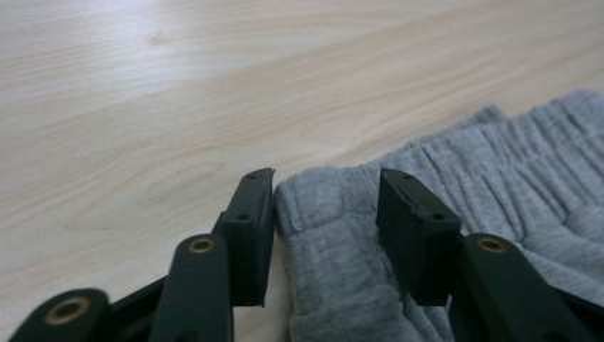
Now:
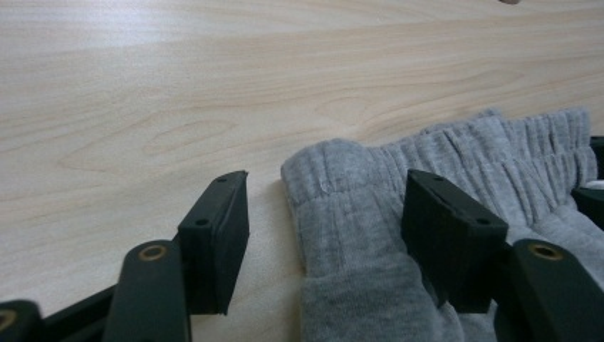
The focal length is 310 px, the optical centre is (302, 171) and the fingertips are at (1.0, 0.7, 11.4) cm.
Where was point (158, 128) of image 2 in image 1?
[152, 180]
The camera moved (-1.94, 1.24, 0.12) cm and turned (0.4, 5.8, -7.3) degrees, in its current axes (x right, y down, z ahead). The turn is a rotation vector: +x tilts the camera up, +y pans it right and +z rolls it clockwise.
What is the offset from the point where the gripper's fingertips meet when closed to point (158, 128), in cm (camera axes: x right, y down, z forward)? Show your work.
In image 1: (152, 180)
Lens distortion: small
Without the rotation = (152, 180) rotated by (-0.4, -5.8, 7.3) degrees = (111, 160)
Disparity in x = 111 - 158 = -47 px
Pixels from centre = 111 - 302 = -191 px
Depth = (focal length · move right - pixels from centre · move ahead) / disparity = (310 · (-1.94) - (-191) · 0.12) / (-47) = (-601.4 - (-22.92)) / (-47) = -578.48 / (-47) = 12.3 cm
Right of the camera = (x - centre x) · depth / focal length = (158 - 302) · 12.3 / 310 = -5.7 cm
Down from the camera = (y - centre y) · depth / focal length = (128 - 171) · 12.3 / 310 = -1.7 cm
Offset = (right, down, depth) - fingertips = (-5.7, -1.7, 12.3) - (1.0, 0.7, 11.4) = (-6.7, -2.4, 0.9) cm
Is that point where the fingertips would close? no
